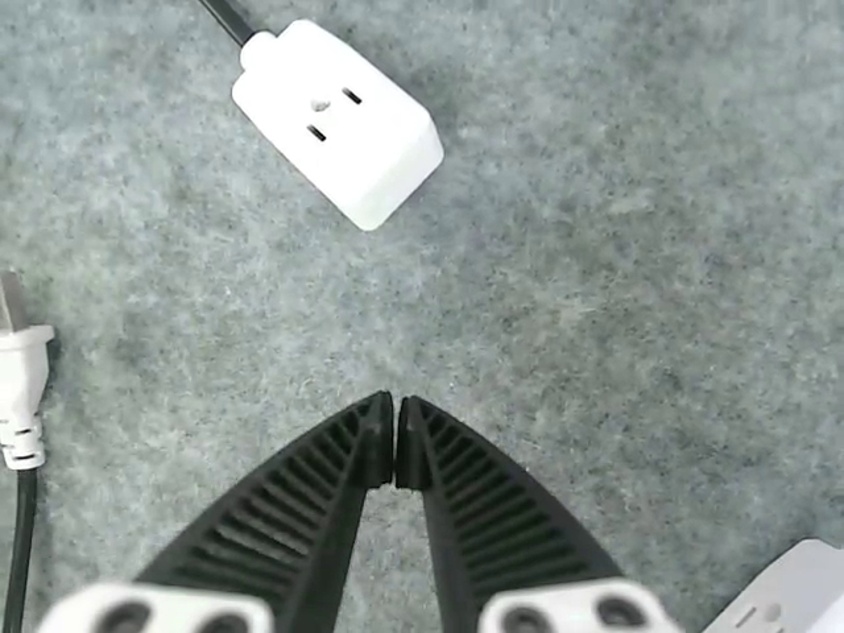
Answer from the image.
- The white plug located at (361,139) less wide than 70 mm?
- yep
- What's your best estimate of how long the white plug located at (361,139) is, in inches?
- roughly 2.4 in
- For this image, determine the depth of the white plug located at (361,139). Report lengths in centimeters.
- roughly 14.3 cm
